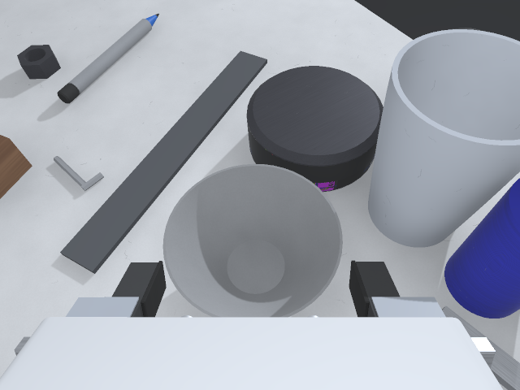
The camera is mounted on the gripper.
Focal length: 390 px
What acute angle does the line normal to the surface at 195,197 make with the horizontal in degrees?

Around 30 deg

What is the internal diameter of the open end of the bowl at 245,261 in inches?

Around 3 inches

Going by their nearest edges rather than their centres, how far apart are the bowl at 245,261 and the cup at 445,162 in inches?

Around 1 inch

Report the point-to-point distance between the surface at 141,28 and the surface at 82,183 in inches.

Around 6 inches

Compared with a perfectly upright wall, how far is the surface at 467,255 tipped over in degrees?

Around 0 deg

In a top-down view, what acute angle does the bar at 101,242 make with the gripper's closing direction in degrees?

Around 62 deg

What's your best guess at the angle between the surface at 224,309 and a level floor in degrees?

Around 57 deg

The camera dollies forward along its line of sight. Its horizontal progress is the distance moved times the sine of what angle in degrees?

Around 34 deg

